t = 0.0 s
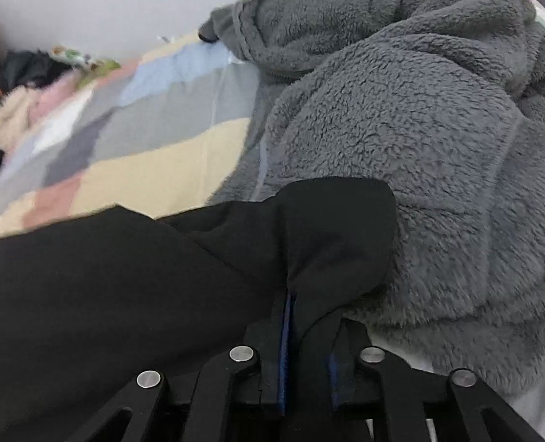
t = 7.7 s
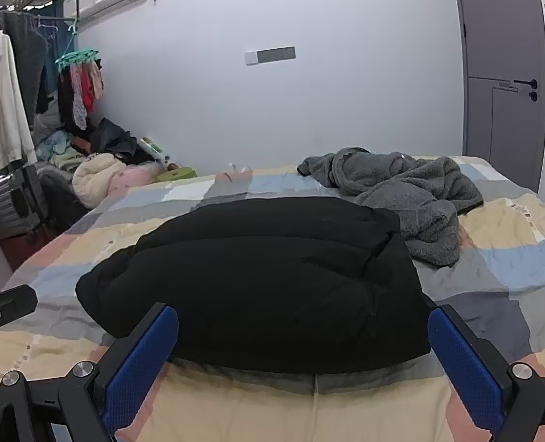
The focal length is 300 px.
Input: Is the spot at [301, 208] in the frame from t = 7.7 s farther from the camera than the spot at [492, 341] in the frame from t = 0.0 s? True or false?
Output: true
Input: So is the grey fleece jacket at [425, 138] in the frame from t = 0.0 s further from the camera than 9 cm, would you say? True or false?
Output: true
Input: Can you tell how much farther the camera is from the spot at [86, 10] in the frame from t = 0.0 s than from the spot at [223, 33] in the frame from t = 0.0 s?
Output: 61.7 cm
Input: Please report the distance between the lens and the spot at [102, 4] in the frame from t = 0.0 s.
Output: 109.3 cm
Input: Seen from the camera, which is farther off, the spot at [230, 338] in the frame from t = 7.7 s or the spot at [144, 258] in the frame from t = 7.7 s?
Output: the spot at [144, 258] in the frame from t = 7.7 s
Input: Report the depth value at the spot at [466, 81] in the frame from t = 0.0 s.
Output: 15.9 cm
